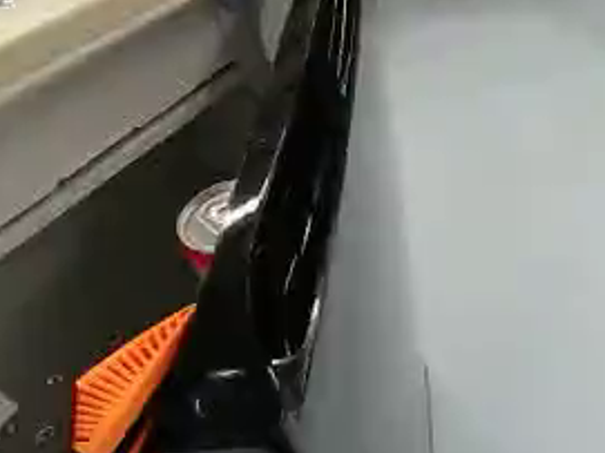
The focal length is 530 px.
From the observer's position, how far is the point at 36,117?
0.422 metres

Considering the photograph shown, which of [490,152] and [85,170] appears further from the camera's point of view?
[490,152]

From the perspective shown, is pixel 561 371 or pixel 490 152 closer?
pixel 561 371

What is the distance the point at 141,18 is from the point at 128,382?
0.292 m

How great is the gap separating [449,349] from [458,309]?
91 mm

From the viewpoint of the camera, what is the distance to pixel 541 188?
1.208 metres

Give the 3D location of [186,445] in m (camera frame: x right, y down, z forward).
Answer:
(-0.032, 0.064, 0.171)

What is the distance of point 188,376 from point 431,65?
1693mm

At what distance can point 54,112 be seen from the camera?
0.432m

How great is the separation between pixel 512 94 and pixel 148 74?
1.281m

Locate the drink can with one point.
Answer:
(208,217)

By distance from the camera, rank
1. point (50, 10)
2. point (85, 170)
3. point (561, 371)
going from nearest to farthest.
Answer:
point (50, 10) → point (85, 170) → point (561, 371)

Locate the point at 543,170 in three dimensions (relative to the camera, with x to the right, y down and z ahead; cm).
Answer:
(60.2, -14.0, 124.4)

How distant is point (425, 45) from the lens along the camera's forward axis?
1.798 metres

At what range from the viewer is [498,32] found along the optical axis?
1.773m

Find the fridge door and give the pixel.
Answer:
[376, 342]

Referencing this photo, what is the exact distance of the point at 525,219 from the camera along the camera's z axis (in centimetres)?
115.0

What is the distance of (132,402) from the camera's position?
0.147 meters

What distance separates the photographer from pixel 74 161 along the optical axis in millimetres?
461
